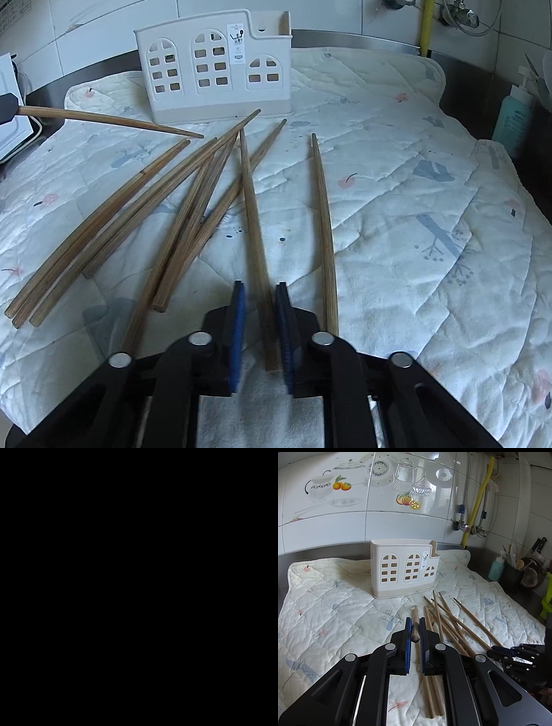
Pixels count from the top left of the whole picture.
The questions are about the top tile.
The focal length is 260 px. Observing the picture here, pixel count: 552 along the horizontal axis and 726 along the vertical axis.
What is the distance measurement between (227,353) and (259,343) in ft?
0.13

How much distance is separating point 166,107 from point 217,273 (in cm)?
26.3

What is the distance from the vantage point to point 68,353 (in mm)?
93

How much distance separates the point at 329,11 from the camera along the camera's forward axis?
333 mm

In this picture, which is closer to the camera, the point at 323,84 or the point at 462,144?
the point at 462,144

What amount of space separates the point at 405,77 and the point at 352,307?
0.44m

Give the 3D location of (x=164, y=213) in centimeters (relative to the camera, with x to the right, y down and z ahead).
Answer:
(-8.0, -0.8, 17.5)

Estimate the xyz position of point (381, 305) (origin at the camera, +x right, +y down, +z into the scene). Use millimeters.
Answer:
(54, 41, 121)

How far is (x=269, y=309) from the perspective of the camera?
119 mm

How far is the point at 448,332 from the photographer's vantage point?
105 millimetres

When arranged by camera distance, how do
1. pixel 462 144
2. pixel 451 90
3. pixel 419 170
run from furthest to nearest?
pixel 451 90
pixel 462 144
pixel 419 170

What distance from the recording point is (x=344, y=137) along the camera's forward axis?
0.26 metres

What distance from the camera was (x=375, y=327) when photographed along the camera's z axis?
11.2 cm

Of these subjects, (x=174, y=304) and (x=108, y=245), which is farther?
(x=108, y=245)

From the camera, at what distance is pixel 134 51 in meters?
0.36

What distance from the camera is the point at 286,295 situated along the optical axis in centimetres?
10.8

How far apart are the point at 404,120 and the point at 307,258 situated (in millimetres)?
289
